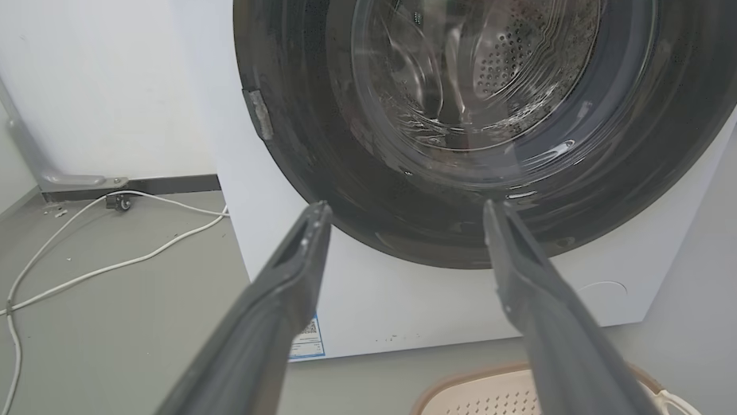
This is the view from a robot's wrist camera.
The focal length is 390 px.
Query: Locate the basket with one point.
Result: <460, 407>
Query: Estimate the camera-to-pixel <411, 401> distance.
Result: roughly 600 millimeters
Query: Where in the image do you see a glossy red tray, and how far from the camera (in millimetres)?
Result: can't see any glossy red tray
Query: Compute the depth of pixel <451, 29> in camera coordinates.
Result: roughly 397 millimeters
